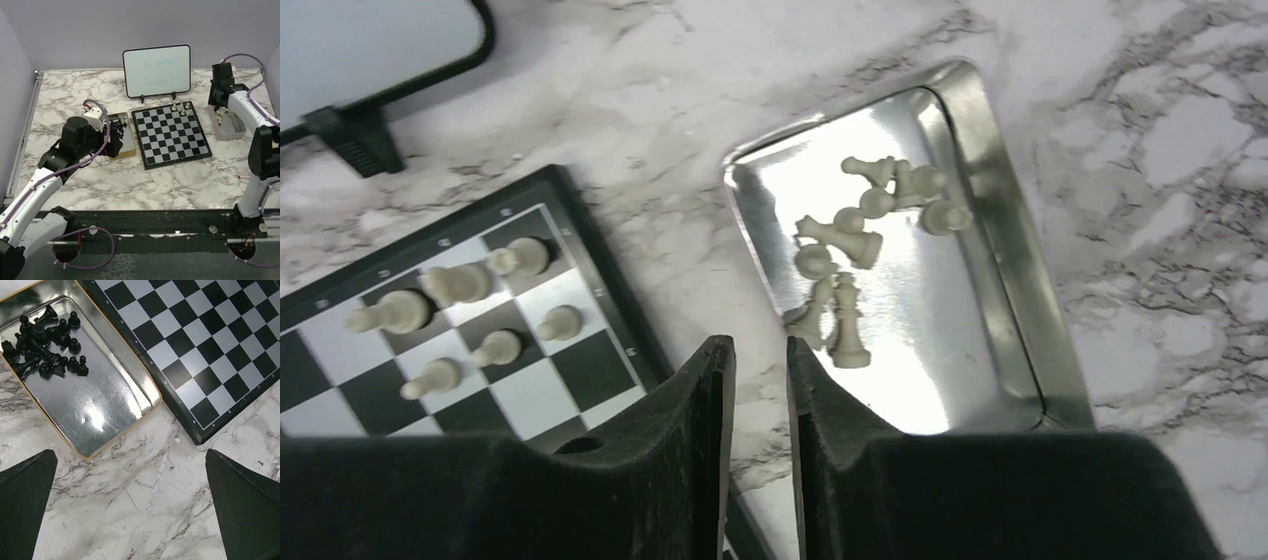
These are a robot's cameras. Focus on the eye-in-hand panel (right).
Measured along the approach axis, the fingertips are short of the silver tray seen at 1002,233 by 10.0 cm.
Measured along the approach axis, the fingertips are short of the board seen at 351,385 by 3.3 cm.
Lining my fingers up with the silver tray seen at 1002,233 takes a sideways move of 11.9 cm right.
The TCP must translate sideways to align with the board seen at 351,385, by 19.5 cm left.
